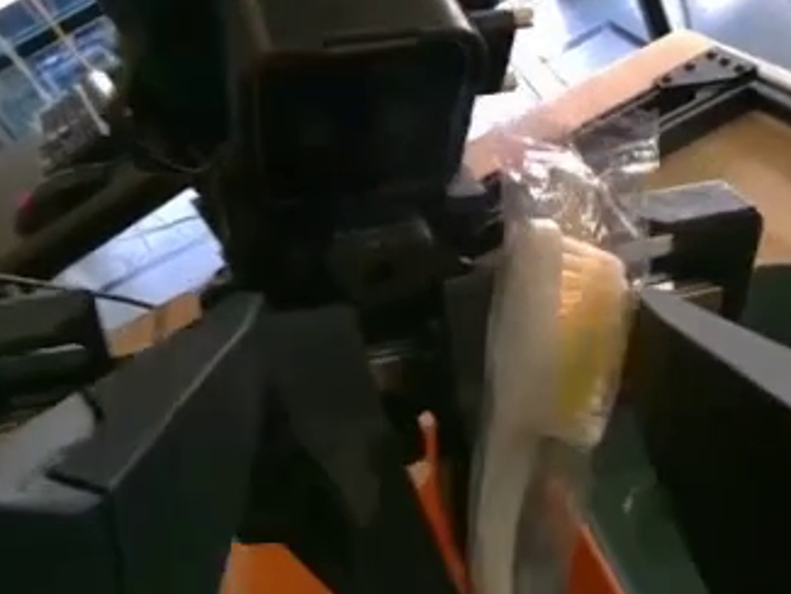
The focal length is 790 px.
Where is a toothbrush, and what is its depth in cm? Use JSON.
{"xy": [558, 320], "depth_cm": 10.0}
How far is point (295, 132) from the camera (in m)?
0.16
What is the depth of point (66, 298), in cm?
15.6
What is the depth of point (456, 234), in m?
0.18
